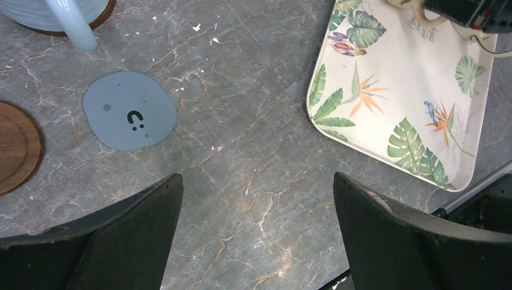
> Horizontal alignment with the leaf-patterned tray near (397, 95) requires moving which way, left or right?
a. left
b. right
b.
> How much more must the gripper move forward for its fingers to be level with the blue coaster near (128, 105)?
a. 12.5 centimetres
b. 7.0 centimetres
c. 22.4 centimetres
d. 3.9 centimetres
a.
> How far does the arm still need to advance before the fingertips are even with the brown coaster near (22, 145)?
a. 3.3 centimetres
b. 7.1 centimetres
b.
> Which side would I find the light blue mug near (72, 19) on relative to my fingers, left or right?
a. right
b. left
b.
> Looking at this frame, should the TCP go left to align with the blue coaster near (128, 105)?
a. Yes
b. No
a.
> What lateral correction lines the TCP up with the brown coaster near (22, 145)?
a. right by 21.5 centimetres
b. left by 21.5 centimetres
b.
